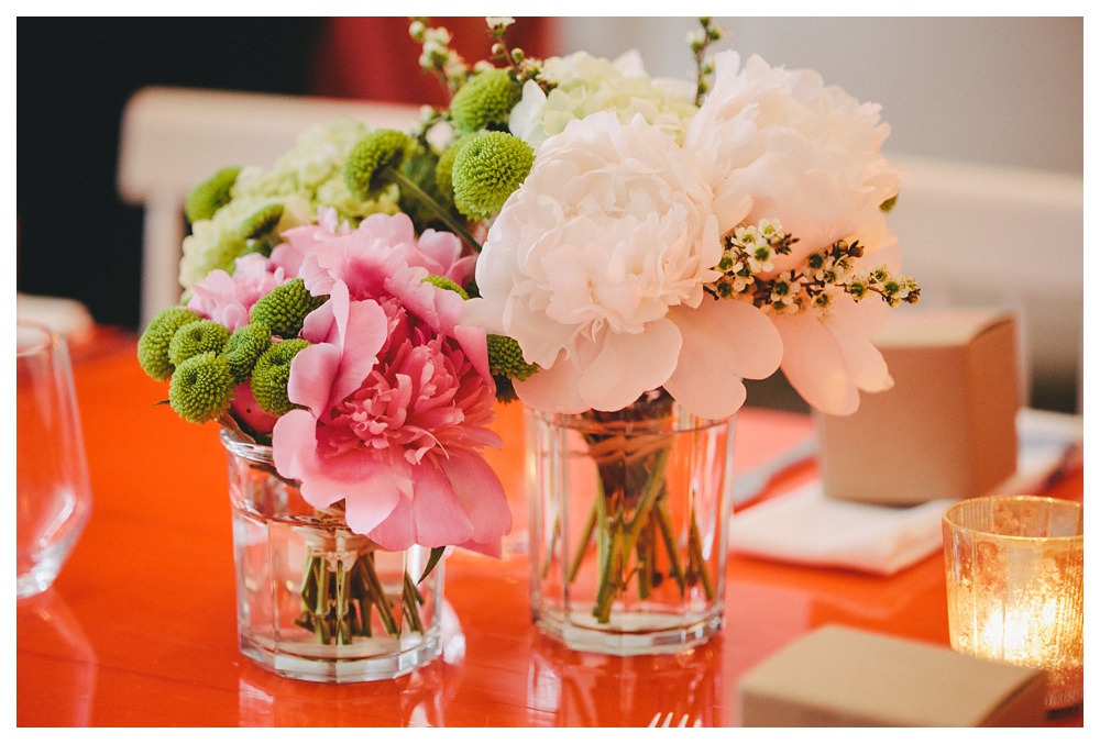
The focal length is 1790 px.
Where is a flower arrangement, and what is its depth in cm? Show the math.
Position in the image: (535, 281)
Opposite edges: (150, 369), (892, 199)
Span in the image = √((892 - 150)² + (369 - 199)²) = 761 px
Actual span ≈ 28.9 cm
Distance = focal length · actual span / span in the image = 1790 · 28.9 / 761 = 68.0 cm
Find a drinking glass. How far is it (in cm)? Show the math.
Position in the image: (46, 458)
Opposite edges: (44, 326), (46, 586)
Span in the image = √((46 - 44)² + (586 - 326)²) = 260 px
Actual span ≈ 11.9 cm
Distance = focal length · actual span / span in the image = 1790 · 11.9 / 260 = 81.9 cm
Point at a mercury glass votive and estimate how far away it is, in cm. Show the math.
Position in the image: (1019, 586)
Opposite edges: (990, 498), (1058, 709)
Span in the image = √((1058 - 990)² + (709 - 498)²) = 222 px
Actual span ≈ 8.7 cm
Distance = focal length · actual span / span in the image = 1790 · 8.7 / 222 = 70.1 cm
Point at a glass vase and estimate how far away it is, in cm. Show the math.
Position in the image: (629, 525)
Opposite edges: (625, 655), (638, 400)
Span in the image = √((638 - 625)² + (655 - 400)²) = 255 px
Actual span ≈ 10.9 cm
Distance = focal length · actual span / span in the image = 1790 · 10.9 / 255 = 76.5 cm
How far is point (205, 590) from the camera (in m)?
0.835
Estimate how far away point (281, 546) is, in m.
0.734
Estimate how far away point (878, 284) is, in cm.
67.8
